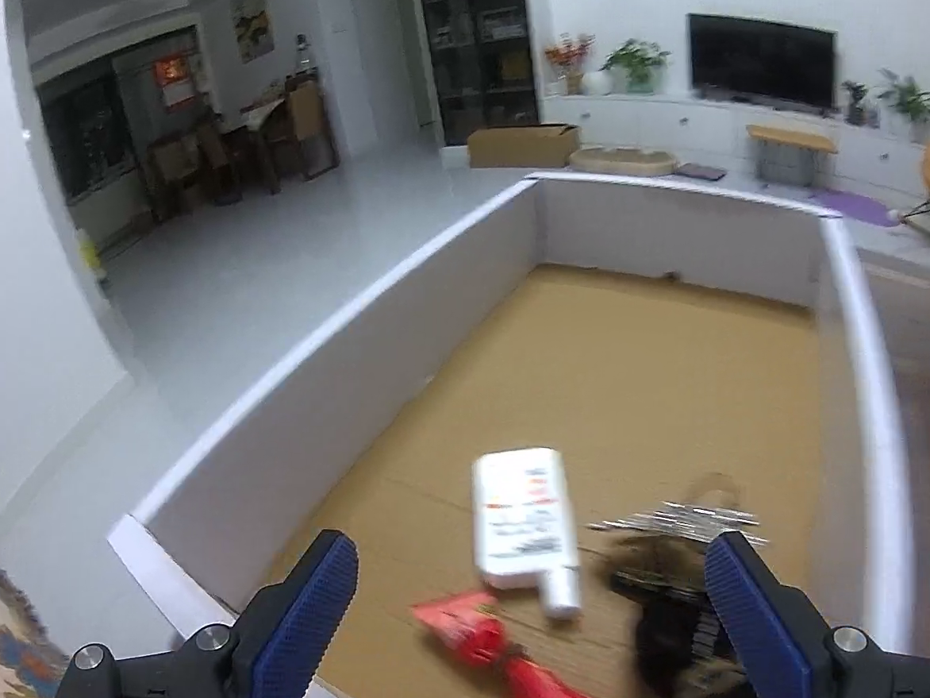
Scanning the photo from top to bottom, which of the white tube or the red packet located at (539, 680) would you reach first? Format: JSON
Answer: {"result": "the white tube"}
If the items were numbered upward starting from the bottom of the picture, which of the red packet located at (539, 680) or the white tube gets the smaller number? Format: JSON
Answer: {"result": "the red packet"}
